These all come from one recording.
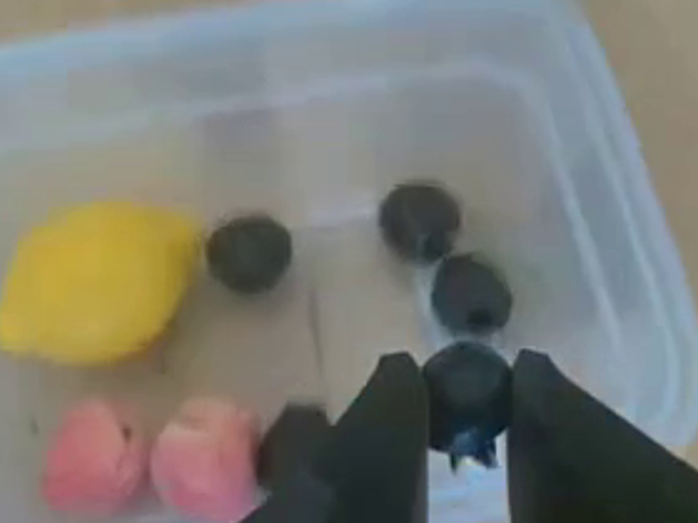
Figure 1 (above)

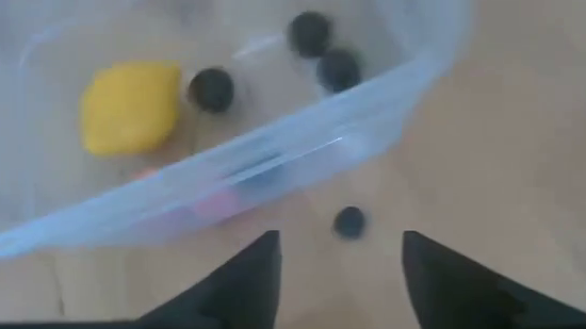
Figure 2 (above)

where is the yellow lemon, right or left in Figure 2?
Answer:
Left
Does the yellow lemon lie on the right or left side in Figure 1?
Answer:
Left
